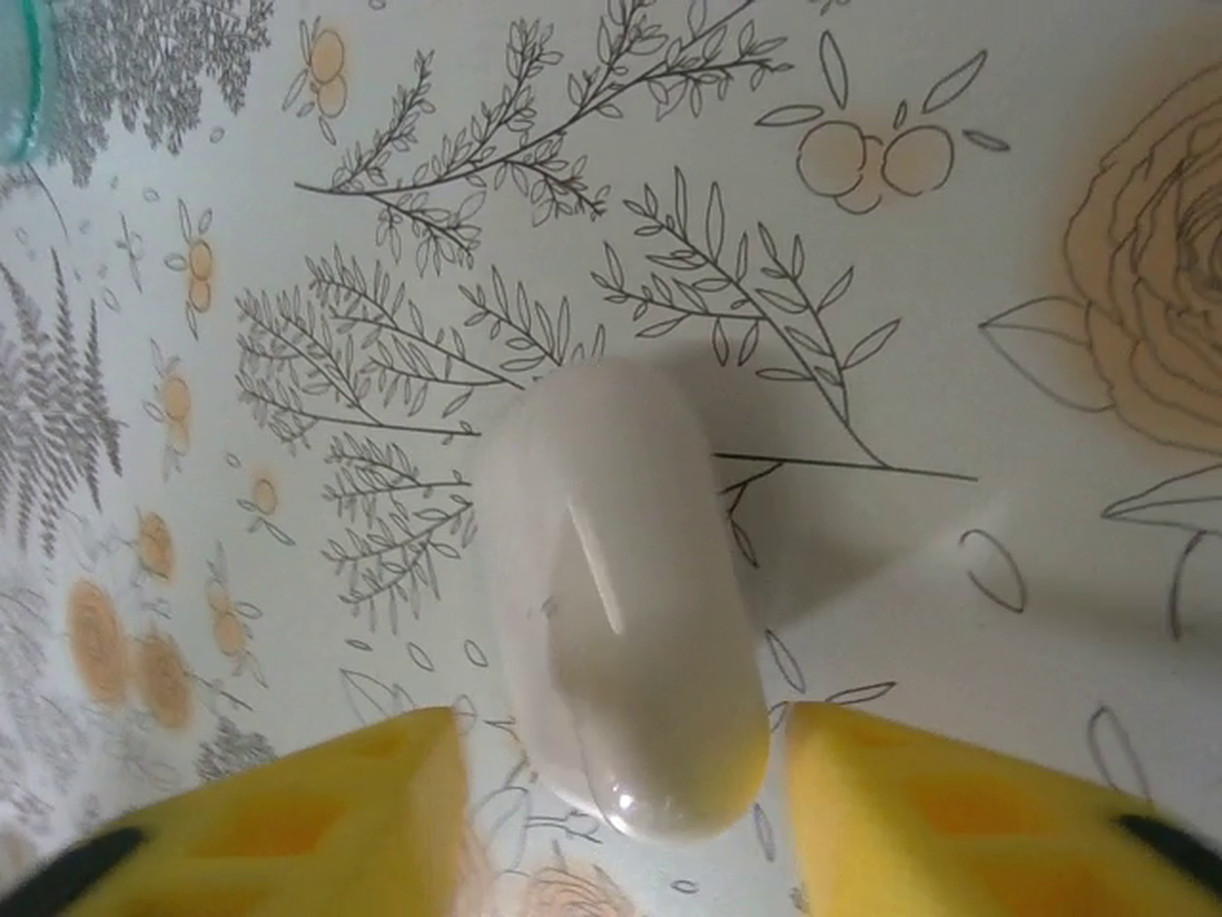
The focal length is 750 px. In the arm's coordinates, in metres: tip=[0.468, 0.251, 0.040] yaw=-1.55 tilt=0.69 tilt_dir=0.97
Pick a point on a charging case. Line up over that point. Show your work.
Charging case: at (621, 612)
Where the gripper would land: (626, 742)
Gap right in the image ≈ 0.005 m
Gap up in the image ≈ 0.019 m
Image right, in the arm's axes = (cos(yaw), sin(yaw)) = (cos(-1.55), sin(-1.55)) = (0.021, -1.000)
Image up, in the arm's axes = (-sin(yaw), cos(yaw)) = (1.000, 0.021)
Move = gap right · image right + gap up · image up = 0.005 · (0.021, -1.000) + 0.019 · (1.000, 0.021) = (0.019, -0.005) m
Goal = tip + move = (0.468, 0.251) + (0.019, -0.005) = (0.487, 0.246) m
Distance to move = √(0.019² + (-0.005)²) = 0.01965 m
Lined up before moving (within 0.02 m)? 0.01965 < 0.02, so yes
